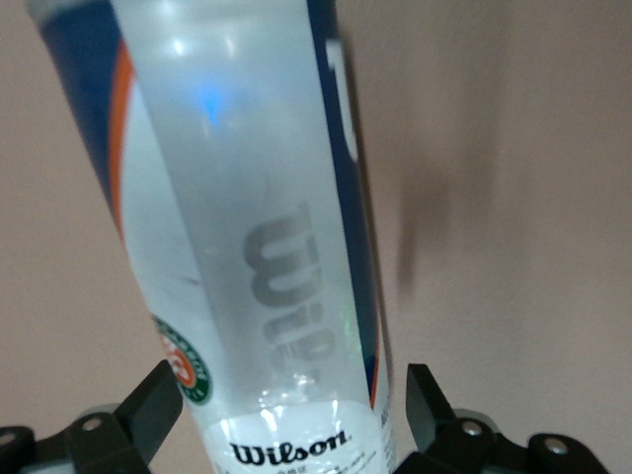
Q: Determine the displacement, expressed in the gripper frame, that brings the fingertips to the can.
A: left by 0.4 inches, up by 3.6 inches and back by 3.1 inches
